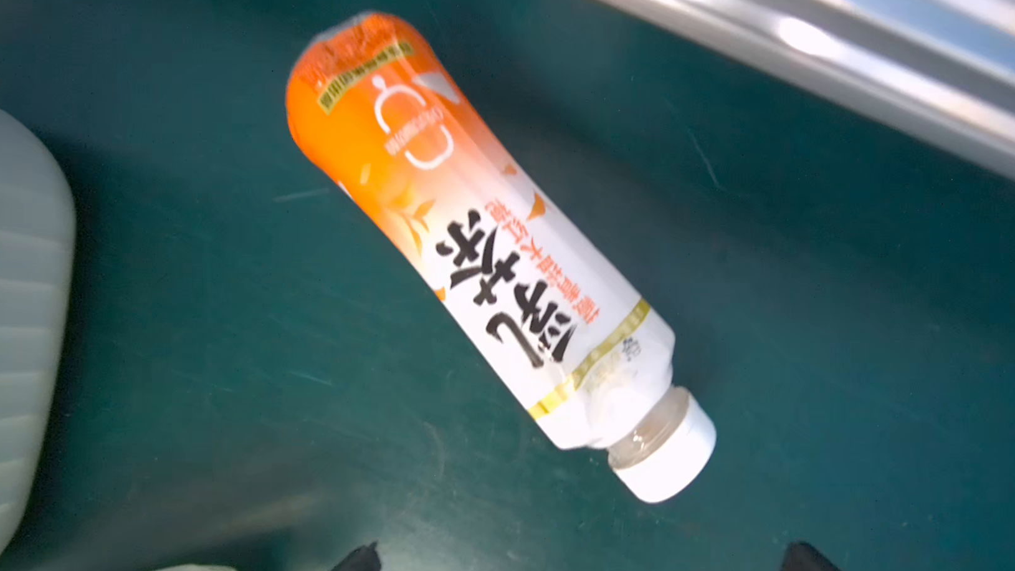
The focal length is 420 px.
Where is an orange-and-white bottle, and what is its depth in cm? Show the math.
Pixel: (568, 333)
Endpoints: (315, 38), (691, 480)
Size in pixels = sqrt((691 - 315)^2 + (480 - 38)^2) = 580 px
Real size ≈ 18.4 cm
Distance from the camera = focal length * real size / size in pixels = 420 * 18.4 / 580 = 13.3 cm
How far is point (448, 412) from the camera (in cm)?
18.5
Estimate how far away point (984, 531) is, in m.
0.198
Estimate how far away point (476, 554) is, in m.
0.183
